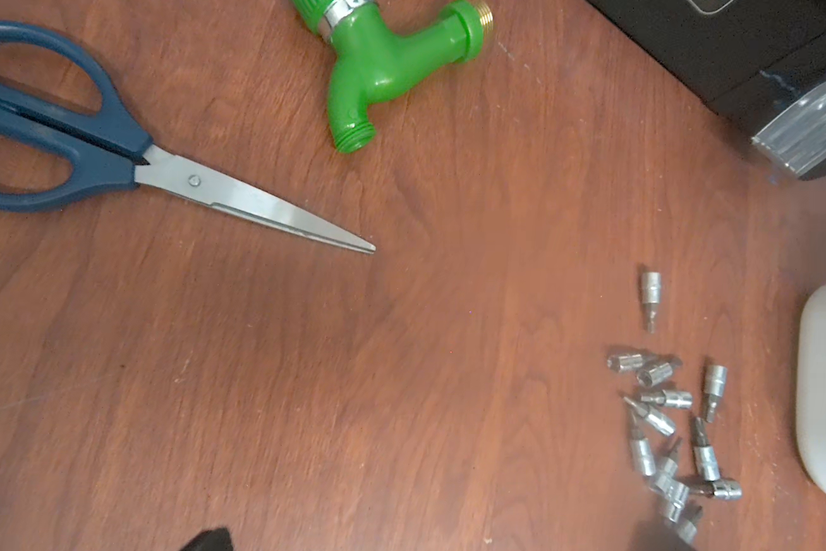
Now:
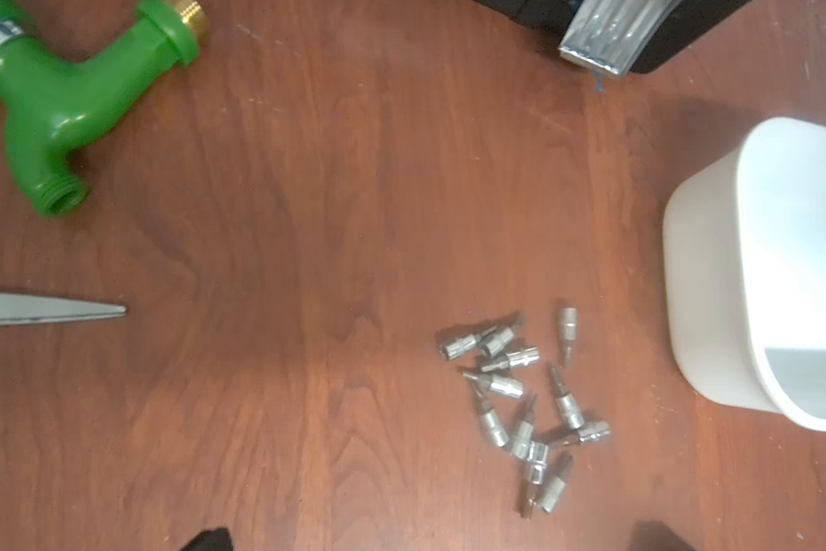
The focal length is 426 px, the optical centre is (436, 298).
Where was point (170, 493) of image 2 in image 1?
[374, 425]
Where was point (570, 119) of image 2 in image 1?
[736, 201]
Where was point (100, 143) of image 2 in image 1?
[382, 105]
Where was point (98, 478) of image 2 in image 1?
[322, 390]
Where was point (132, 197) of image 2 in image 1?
[397, 156]
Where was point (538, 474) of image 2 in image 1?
[676, 512]
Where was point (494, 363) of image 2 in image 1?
[651, 395]
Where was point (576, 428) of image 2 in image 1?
[711, 480]
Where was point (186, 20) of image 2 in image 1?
[481, 26]
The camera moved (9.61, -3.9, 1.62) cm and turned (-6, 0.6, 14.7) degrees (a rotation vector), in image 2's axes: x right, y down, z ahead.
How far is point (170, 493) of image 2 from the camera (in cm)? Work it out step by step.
Match in image 1: (374, 425)
Lens distortion: small, but non-square pixels can throw off triangulation
Depth ≈ 18.3 cm
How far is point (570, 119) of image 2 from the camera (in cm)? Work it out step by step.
Match in image 1: (736, 201)
Lens distortion: small, but non-square pixels can throw off triangulation
Depth ≈ 27.9 cm
